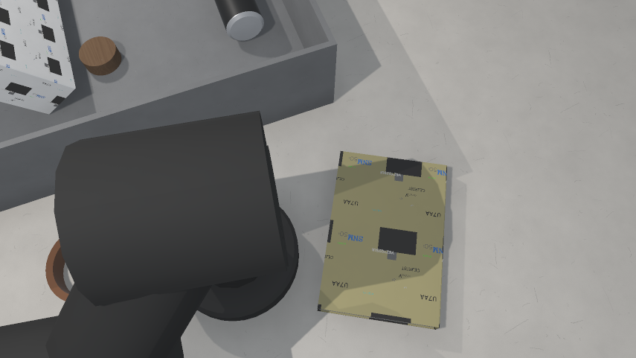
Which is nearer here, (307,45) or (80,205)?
(80,205)

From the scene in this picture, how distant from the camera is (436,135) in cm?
61.7

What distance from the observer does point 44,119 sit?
622 millimetres

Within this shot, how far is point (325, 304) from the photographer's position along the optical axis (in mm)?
514

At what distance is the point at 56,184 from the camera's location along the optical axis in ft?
0.869

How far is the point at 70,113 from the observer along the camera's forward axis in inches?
24.62

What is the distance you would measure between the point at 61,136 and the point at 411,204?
0.389 metres

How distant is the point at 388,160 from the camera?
58.1 centimetres

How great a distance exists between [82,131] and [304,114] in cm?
26.7

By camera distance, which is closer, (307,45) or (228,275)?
(228,275)

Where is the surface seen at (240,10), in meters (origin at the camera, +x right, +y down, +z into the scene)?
(-0.102, -0.221, 0.626)

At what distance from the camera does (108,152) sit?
27.8cm

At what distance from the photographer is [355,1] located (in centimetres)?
70.5

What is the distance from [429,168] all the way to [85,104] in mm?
455

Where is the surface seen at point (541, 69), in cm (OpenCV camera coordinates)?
(30.8, -15.0, 65.8)

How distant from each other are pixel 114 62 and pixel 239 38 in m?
0.172

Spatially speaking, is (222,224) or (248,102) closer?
(222,224)

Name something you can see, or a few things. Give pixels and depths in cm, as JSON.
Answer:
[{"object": "book", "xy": [385, 241], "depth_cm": 54.1}, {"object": "cylinder", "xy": [100, 56], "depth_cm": 63.6}]
